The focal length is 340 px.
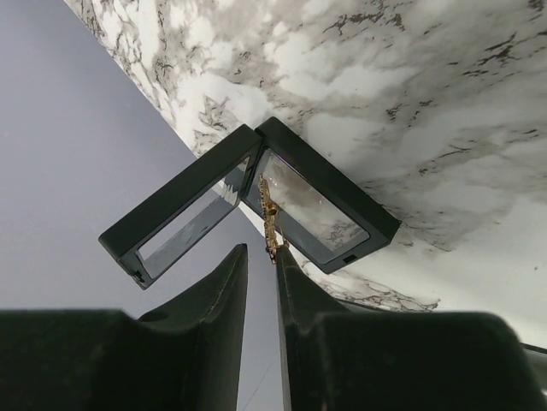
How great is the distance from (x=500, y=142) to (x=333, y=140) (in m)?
0.054

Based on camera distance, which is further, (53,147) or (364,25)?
(53,147)

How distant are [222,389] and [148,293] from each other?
0.172 m

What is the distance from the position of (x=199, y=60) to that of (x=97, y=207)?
0.131 metres

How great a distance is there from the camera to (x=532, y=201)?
0.090m

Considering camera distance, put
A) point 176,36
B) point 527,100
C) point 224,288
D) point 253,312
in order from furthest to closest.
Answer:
point 253,312, point 176,36, point 224,288, point 527,100

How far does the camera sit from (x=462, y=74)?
7.9 centimetres

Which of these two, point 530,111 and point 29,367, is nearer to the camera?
point 29,367

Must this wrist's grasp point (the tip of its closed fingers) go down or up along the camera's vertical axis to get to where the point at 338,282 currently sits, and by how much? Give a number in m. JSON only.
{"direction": "down", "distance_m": 0.028}

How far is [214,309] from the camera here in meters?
0.078

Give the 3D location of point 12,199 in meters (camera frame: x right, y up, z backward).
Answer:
(-0.158, 0.006, -0.199)

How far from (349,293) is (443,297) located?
0.232 ft

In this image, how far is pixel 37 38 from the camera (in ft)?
0.676

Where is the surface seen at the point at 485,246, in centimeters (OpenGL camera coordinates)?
(7.1, -1.2, -11.2)

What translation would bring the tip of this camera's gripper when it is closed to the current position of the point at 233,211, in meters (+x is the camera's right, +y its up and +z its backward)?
(-0.027, 0.017, -0.115)

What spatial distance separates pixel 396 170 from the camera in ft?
0.374

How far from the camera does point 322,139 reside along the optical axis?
0.128 m

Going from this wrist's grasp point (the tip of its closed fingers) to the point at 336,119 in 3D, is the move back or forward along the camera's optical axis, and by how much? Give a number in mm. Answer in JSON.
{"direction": "back", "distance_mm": 33}

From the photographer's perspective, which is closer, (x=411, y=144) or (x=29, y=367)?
(x=29, y=367)

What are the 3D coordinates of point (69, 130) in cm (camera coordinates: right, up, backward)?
(-13.3, 5.1, -21.4)

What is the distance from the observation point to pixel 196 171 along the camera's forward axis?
119 millimetres

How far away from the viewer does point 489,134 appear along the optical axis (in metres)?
0.085

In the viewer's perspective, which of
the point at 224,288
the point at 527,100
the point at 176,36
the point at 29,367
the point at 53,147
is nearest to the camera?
the point at 29,367

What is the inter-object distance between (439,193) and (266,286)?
19.6 centimetres

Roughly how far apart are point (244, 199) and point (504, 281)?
4.92 inches

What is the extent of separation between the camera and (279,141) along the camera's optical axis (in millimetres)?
132

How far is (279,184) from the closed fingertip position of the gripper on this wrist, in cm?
3.9
